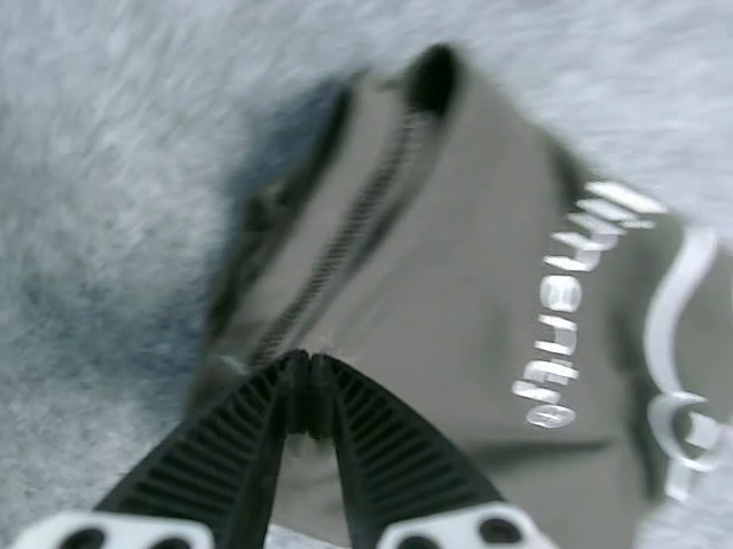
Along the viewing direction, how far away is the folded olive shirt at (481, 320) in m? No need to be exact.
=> Approximately 0.19 m.
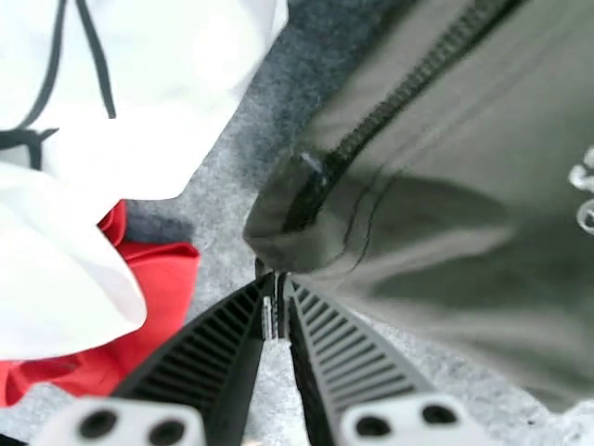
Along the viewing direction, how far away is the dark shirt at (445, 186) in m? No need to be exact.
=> Approximately 0.15 m.
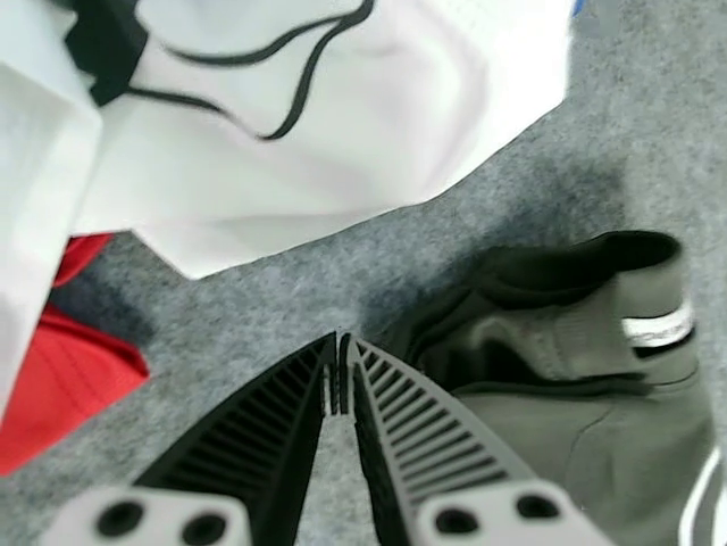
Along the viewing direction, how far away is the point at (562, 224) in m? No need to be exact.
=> Approximately 0.19 m.
